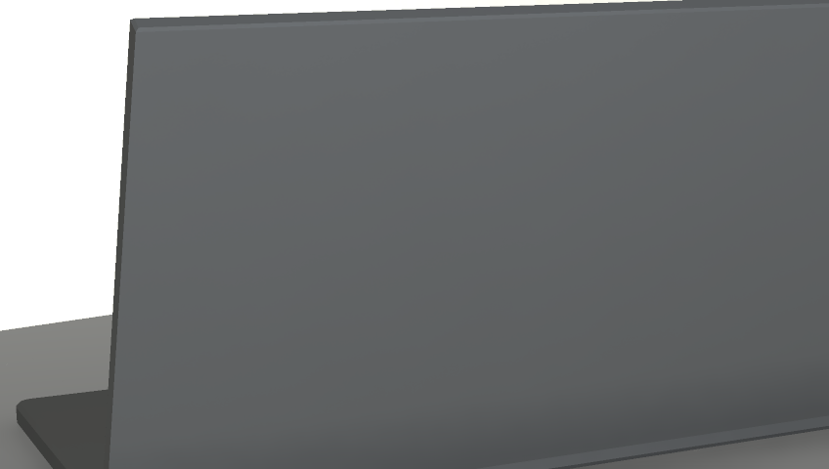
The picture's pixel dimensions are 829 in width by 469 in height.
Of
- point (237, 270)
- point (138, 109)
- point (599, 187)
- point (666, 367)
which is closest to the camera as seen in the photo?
point (138, 109)

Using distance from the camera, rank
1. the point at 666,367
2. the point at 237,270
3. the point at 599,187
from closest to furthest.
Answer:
1. the point at 237,270
2. the point at 599,187
3. the point at 666,367

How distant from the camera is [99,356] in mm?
1002

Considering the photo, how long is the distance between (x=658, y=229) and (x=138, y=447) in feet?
0.70

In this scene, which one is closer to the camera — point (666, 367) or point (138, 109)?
point (138, 109)

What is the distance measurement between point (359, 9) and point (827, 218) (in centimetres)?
301.2

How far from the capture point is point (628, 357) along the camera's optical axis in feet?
2.15

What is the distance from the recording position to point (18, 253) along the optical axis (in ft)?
9.59

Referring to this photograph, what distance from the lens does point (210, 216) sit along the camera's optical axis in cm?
53.9

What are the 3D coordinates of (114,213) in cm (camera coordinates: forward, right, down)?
(309.2, -57.7, -4.0)

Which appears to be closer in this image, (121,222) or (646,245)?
(121,222)

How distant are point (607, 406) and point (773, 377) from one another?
0.08 m

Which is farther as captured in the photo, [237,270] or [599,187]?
[599,187]

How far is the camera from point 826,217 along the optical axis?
25.57 inches

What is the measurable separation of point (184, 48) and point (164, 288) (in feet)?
0.31

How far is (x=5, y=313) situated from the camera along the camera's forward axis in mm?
2908

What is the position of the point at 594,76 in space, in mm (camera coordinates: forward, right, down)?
(563, 63, -55)

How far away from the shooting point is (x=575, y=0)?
4.26 meters

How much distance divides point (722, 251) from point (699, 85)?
0.279ft

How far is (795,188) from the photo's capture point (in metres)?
0.63

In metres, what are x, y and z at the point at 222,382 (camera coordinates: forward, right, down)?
(0.585, -0.070, 0.054)

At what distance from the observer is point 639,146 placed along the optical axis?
0.59 metres

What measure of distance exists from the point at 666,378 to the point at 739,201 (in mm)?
89
